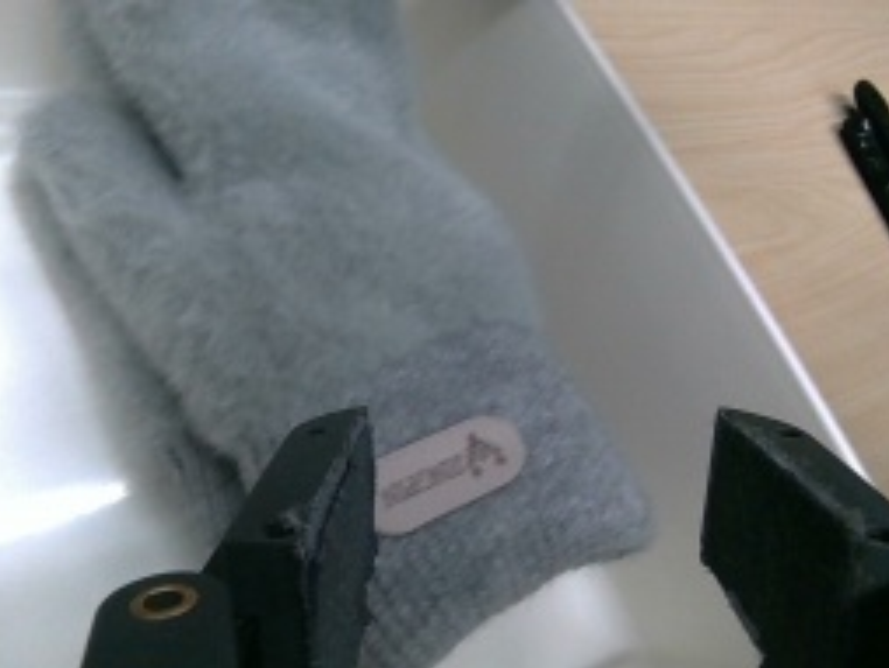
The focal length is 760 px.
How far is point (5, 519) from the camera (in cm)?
18.4
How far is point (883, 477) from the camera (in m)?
0.317
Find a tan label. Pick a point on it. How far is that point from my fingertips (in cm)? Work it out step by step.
Where the fingertips would meet: at (541, 470), depth ≈ 11.4 cm
Tan label: at (453, 466), depth ≈ 15.6 cm
Ahead = object depth - fingertip depth = 15.6 - 11.4 = 4.2 cm
Right of the fingertips ≈ -1.4 cm
Down from the fingertips ≈ 0.2 cm
Total distance = sqrt(ahead^2 + right^2 + down^2) = sqrt(4.2^2 + (-1.4)^2 + 0.2^2) = 4.4 cm
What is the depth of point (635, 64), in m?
0.394
